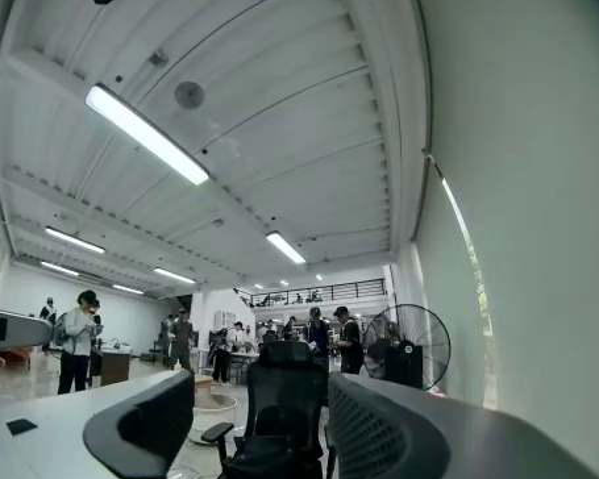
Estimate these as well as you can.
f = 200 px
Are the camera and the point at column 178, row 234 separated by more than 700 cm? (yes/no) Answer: no
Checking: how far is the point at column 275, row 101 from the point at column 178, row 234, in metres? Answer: 2.892
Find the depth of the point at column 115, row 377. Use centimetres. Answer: 182.2
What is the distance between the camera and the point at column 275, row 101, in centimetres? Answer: 160.2
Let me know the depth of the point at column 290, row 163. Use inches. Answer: 88.5
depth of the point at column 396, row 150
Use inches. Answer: 76.7
